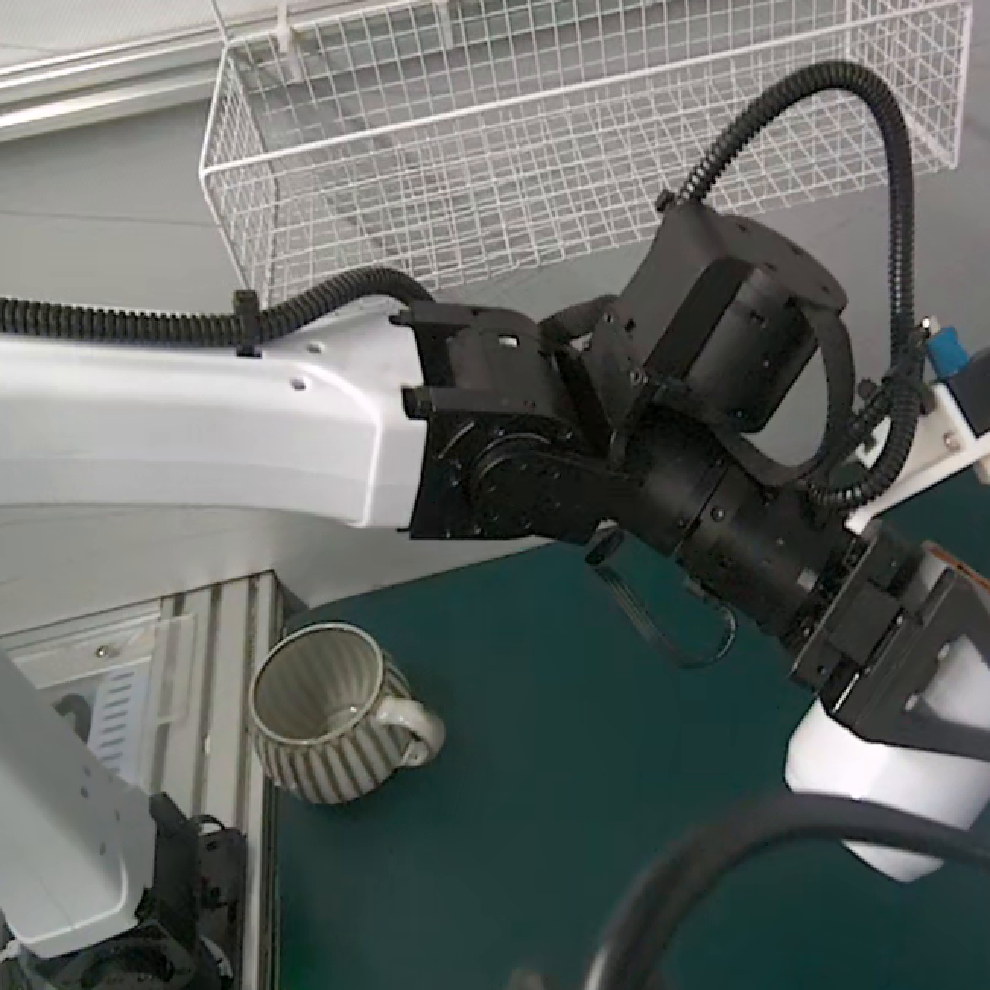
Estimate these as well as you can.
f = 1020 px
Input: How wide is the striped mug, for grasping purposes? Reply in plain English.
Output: Looks like 0.103 m.
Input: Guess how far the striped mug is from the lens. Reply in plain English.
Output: Depth: 0.685 m.
